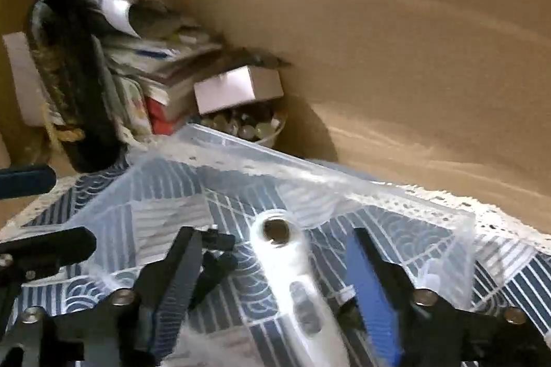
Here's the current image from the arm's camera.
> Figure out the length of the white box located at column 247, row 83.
93 mm
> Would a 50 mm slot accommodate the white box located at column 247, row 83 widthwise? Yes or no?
yes
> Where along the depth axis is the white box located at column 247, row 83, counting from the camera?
303 mm
